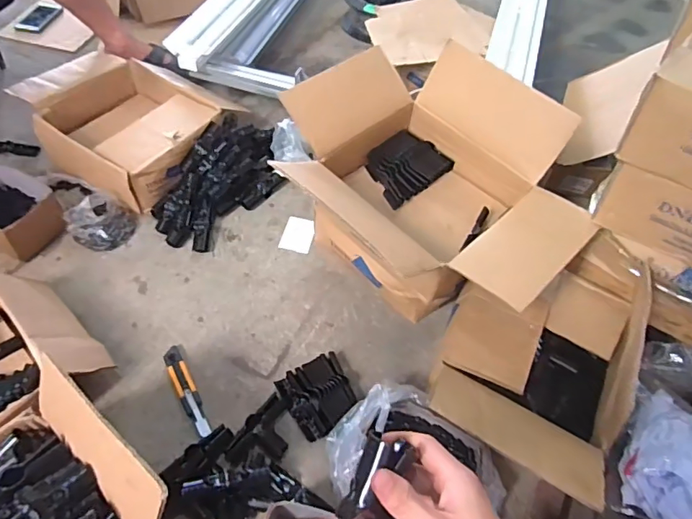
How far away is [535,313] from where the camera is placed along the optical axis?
924 mm

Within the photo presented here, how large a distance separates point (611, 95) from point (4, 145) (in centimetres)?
144.5

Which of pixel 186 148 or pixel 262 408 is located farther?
pixel 186 148

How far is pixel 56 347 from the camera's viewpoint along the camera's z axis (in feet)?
2.79

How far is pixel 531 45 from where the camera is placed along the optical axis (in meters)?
1.32

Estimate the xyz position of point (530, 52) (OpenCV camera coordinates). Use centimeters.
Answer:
(47.0, -52.7, 130.5)

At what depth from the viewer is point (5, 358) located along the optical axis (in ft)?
2.87

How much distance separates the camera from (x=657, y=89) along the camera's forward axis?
0.68 metres

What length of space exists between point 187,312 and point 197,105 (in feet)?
1.67

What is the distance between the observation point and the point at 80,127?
1250 mm

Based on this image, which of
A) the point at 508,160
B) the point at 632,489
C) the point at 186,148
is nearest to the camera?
the point at 632,489

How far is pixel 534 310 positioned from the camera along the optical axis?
3.034 ft

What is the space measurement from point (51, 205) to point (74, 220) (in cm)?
5.3

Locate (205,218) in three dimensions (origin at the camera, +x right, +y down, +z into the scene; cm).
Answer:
(-31.1, -9.0, 113.0)

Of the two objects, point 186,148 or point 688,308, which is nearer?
point 688,308

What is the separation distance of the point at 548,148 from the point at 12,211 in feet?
3.75

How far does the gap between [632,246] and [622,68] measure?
1.736 feet

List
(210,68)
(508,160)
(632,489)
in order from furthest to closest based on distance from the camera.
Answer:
(210,68)
(508,160)
(632,489)

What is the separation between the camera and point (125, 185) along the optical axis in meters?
1.10

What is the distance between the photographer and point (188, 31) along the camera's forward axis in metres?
1.25

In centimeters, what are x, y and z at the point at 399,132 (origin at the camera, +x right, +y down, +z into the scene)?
(11.3, -26.8, 108.0)

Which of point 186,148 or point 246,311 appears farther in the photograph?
point 186,148

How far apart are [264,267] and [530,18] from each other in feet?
3.28
